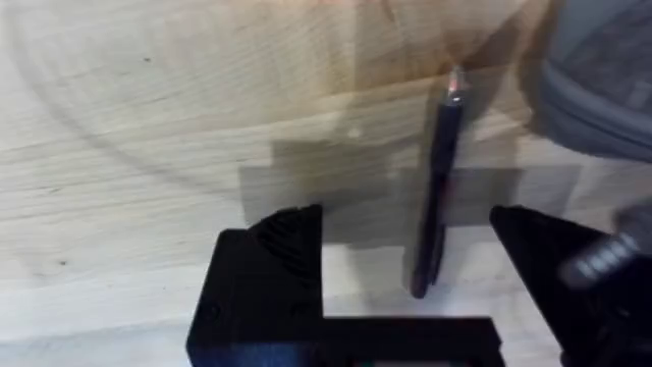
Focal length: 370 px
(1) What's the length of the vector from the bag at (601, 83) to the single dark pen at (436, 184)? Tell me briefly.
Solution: Somewhere around 0.086 m.
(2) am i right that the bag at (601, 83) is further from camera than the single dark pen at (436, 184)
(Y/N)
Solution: N.
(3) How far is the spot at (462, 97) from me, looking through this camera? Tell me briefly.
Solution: About 0.173 m.
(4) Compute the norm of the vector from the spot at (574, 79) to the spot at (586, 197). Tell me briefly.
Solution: I get 0.102 m.
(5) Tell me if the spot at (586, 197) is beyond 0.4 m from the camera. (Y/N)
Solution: N.
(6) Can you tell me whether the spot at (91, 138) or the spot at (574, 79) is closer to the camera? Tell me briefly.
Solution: the spot at (574, 79)
